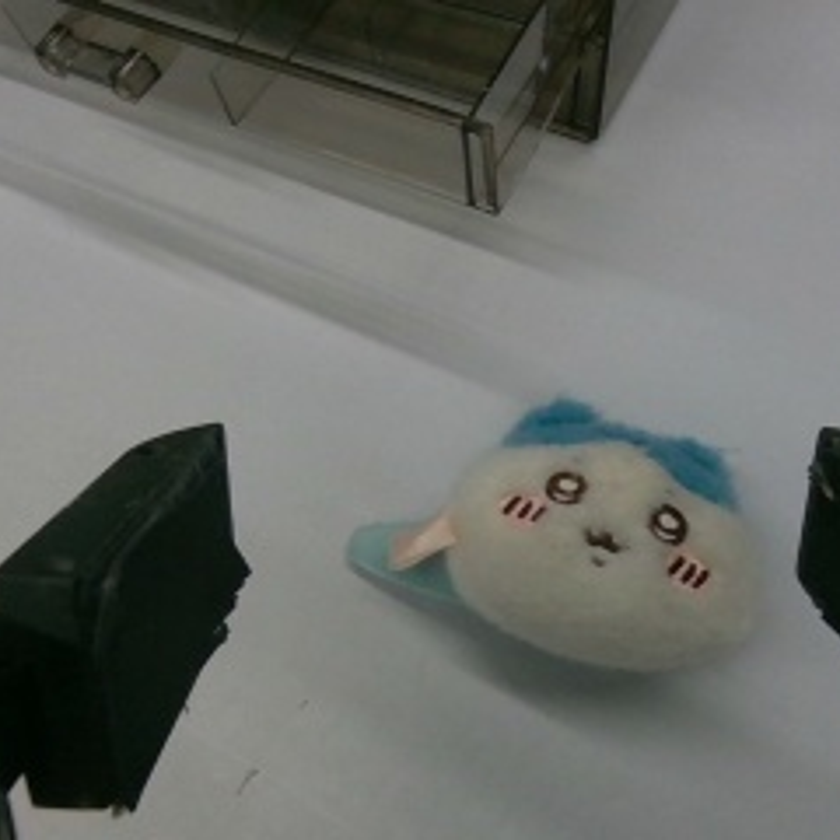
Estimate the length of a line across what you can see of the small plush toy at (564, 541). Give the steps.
True size ≈ 4.8 cm
Edges: (531, 642), (604, 423)
Size in the image = √((604 - 531)² + (642 - 423)²) = 231 px
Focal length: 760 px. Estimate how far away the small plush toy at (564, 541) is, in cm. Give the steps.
Depth = focal length × true size / size in the image = 760 × 4.8 / 231 = 15.8 cm
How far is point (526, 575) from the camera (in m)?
0.15
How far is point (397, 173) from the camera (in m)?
0.19
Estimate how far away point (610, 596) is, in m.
0.14
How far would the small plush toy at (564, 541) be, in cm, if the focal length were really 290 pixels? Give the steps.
Depth = focal length × true size / size in the image = 290 × 4.8 / 231 = 6.0 cm
